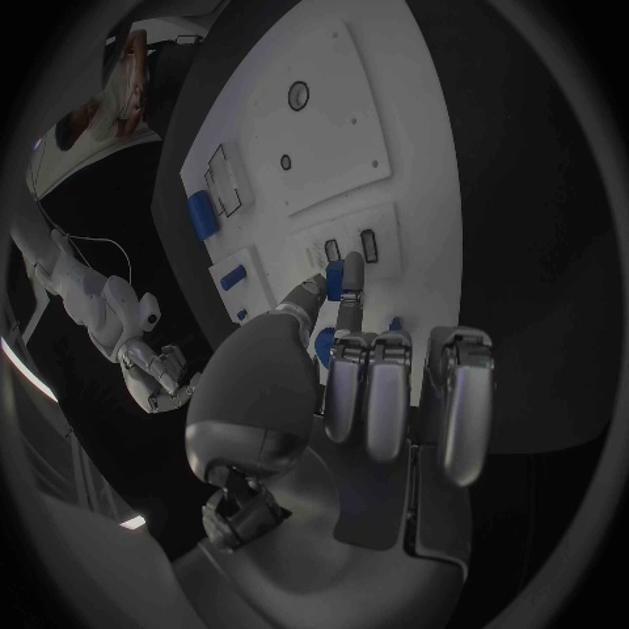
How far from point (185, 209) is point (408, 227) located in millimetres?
380

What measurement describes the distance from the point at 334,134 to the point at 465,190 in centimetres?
9.8

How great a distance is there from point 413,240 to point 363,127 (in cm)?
7.6

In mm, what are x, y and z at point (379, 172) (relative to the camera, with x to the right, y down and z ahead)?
(43, -81, 106)

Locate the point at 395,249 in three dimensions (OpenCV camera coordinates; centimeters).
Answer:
(5.9, -4.1, 12.7)

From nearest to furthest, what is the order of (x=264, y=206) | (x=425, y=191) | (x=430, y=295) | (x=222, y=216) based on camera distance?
(x=425, y=191) → (x=430, y=295) → (x=264, y=206) → (x=222, y=216)

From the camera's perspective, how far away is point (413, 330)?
156 mm

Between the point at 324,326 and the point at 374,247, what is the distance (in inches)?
4.18

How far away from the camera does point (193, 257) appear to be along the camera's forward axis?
0.335 metres

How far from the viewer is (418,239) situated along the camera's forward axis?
11.9 centimetres

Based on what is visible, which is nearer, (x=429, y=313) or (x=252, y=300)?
(x=429, y=313)

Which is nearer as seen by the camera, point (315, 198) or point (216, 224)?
point (315, 198)

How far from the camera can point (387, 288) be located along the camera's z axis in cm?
15.2

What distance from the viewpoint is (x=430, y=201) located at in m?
0.102

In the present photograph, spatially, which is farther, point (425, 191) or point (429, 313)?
point (429, 313)

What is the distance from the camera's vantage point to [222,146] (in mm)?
142

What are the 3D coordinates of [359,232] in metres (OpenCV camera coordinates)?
(0.034, -0.053, 0.135)

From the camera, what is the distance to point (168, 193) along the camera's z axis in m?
0.282

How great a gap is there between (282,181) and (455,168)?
0.464 feet

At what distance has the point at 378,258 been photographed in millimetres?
137

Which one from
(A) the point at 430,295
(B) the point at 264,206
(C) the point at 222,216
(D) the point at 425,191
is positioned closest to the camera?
(D) the point at 425,191

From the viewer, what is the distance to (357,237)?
5.44 inches

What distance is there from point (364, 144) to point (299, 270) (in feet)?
0.379
